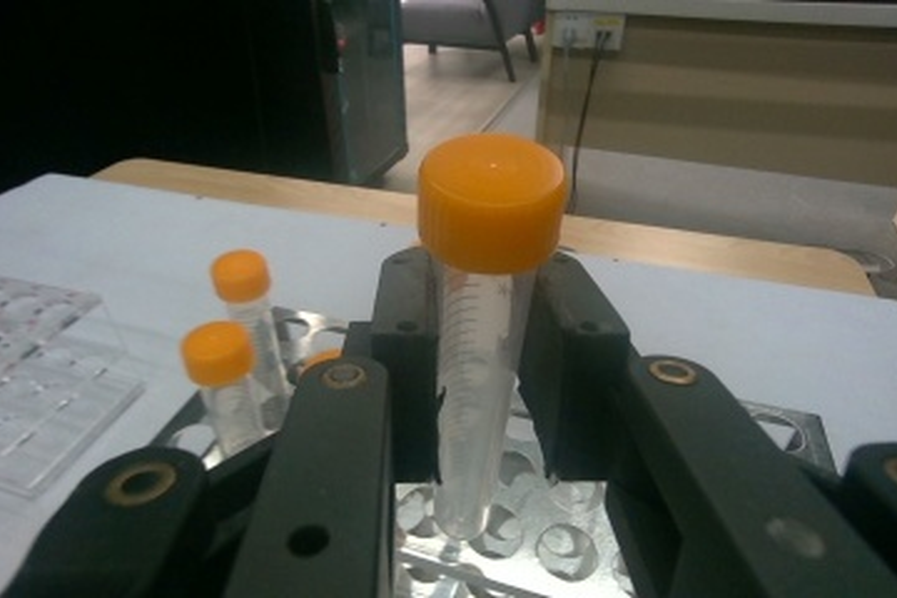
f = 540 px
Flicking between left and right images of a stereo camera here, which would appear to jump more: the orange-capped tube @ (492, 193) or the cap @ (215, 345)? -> the orange-capped tube
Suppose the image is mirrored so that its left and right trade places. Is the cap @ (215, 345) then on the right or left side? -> right
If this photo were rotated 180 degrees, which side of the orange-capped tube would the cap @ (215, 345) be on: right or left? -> right
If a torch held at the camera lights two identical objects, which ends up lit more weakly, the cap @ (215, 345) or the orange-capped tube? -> the cap
